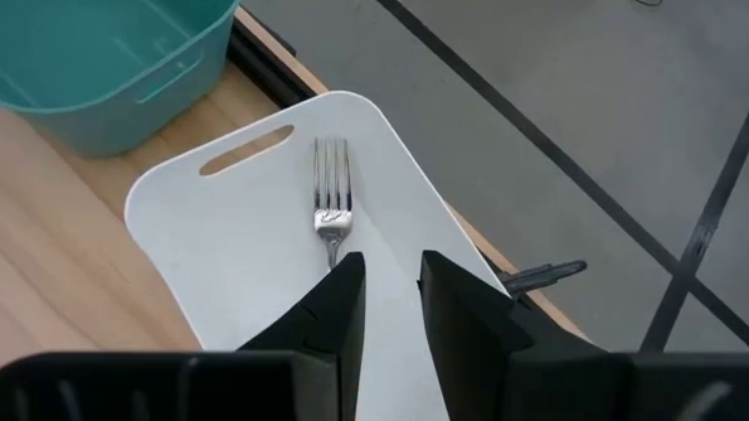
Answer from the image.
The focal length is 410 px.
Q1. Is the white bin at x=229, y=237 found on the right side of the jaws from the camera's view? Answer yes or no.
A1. no

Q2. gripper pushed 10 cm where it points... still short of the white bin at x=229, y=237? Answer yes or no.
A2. yes

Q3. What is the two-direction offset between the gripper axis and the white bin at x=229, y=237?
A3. 9.1 cm to the left; 5.7 cm down

